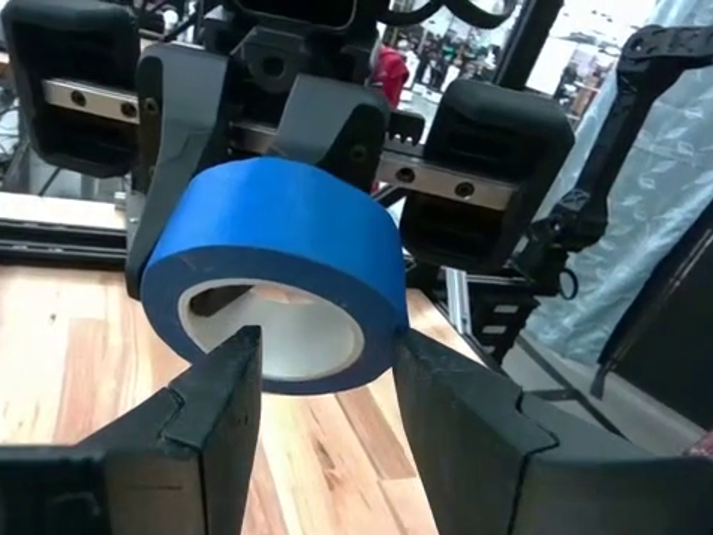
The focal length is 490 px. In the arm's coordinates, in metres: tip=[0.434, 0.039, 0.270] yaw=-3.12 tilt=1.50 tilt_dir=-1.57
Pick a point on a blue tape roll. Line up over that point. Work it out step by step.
Blue tape roll: at (273, 225)
Where the gripper would land: (332, 358)
Offset right in the image ≈ -0.019 m
Offset up in the image ≈ -0.002 m
Image right, in the arm's axes = (cos(yaw), sin(yaw)) = (cos(-3.12), sin(-3.12)) = (-1.000, -0.022)
Image up, in the arm's axes = (-sin(yaw), cos(yaw)) = (0.022, -1.000)
Move = offset right × image right + offset up × image up = -0.019 × (-1.000, -0.022) + (-0.002) × (0.022, -1.000) = (0.019, 0.002) m
New position = tip + move = (0.434, 0.039) + (0.019, 0.002) = (0.453, 0.041) m
Length of the move = √(0.019² + 0.002²) = 0.019 m
Lined up already (within 0.02 m)? 0.019 < 0.02, so yes
